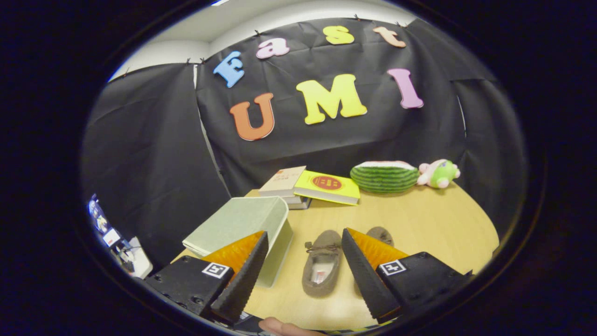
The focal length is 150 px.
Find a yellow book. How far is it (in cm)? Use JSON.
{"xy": [318, 185], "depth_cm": 59.8}
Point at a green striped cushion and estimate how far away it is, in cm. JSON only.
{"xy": [380, 176], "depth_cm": 53.5}
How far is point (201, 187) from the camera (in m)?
0.906
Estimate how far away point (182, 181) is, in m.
0.789
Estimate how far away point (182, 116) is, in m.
0.819
